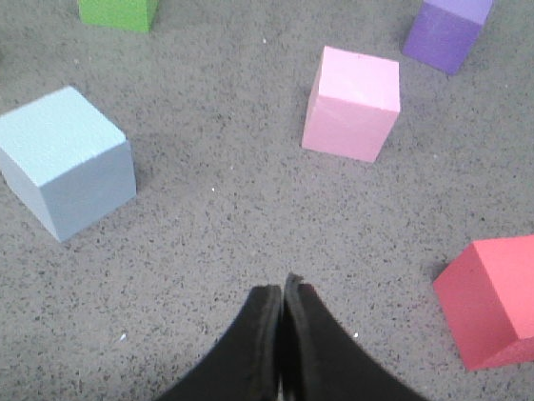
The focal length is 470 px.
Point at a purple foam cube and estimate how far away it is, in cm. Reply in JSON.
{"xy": [446, 26], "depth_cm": 44.6}
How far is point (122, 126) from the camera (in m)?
0.370
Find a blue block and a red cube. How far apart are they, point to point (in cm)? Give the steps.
Blue block: pixel (64, 157), depth ≈ 27.0 cm
Red cube: pixel (512, 292), depth ≈ 26.7 cm
Gap across the image ≈ 26.7 cm
Depth gap = 27.0 - 26.7 = 0.3 cm
Straight-line distance = √(gap across the image² + depth gap²) = √(26.7² + 0.3²) = 26.7 cm
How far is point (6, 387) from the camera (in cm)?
25.2
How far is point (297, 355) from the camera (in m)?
0.091
